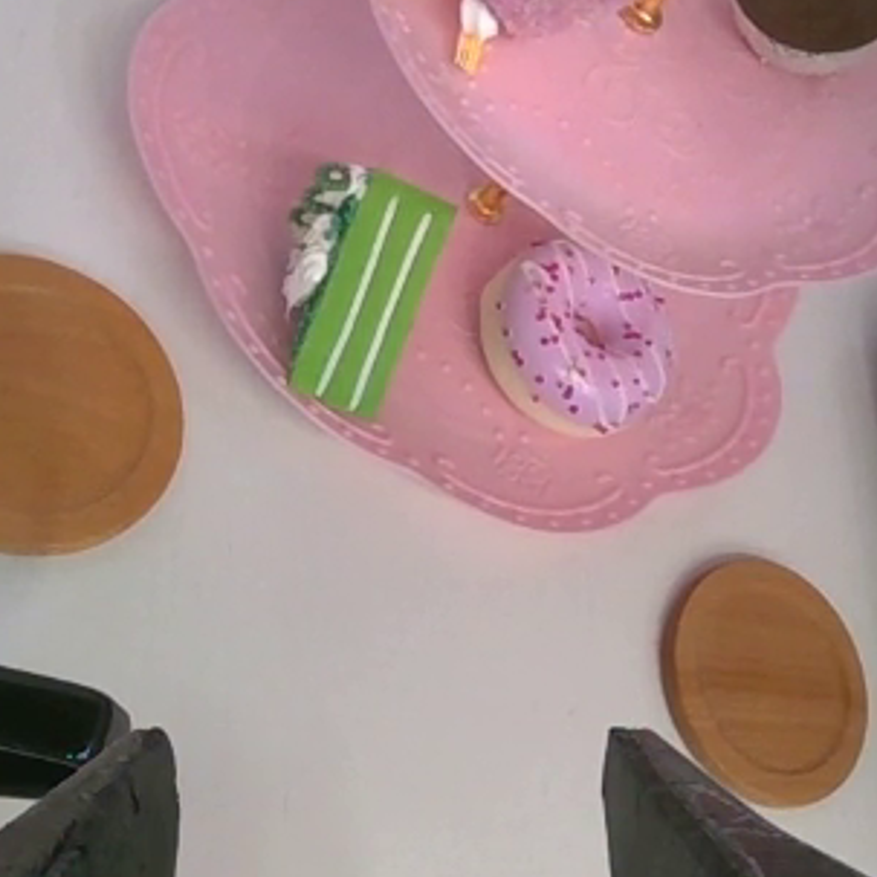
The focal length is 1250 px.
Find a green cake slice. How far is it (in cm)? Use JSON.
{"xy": [366, 218], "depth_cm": 36.8}
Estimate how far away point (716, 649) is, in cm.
43.0
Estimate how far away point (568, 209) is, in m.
0.32
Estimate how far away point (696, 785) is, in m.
0.12
